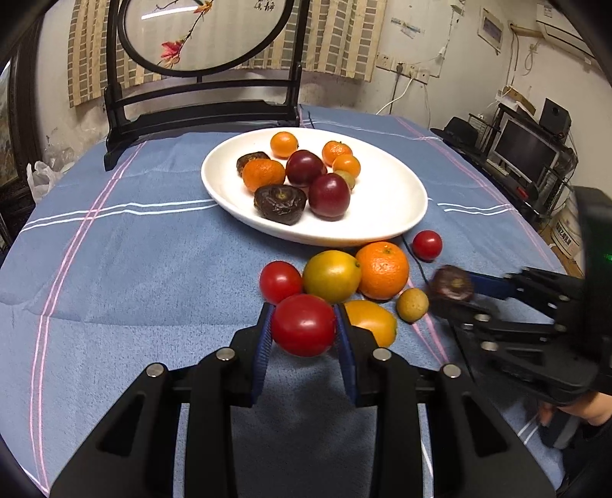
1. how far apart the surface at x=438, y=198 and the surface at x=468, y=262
135 mm
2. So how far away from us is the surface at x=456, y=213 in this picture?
290 mm
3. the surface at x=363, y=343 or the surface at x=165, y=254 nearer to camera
the surface at x=363, y=343
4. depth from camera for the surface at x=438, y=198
312 mm
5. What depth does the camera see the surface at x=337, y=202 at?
208 mm
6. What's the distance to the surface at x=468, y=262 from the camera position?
218 mm
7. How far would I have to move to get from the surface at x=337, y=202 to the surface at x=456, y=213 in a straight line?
213 mm
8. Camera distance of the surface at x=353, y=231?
219 mm
